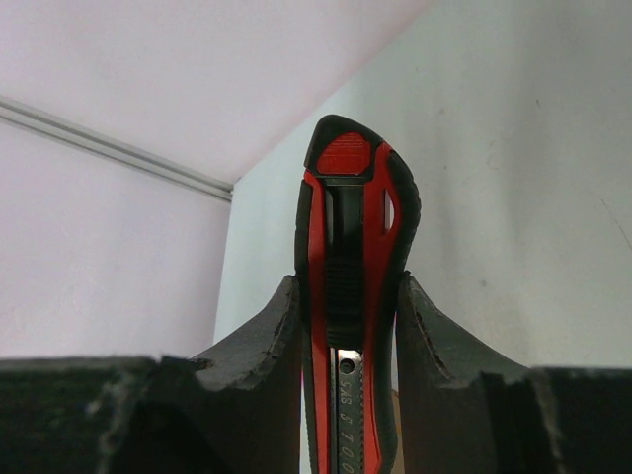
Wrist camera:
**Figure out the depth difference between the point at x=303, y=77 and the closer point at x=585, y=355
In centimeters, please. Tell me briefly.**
The point at x=303, y=77 is 39.8 centimetres farther back.

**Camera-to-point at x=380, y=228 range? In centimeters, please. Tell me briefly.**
13.1 centimetres.

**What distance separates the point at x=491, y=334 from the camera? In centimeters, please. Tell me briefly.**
Approximately 32.8 centimetres.

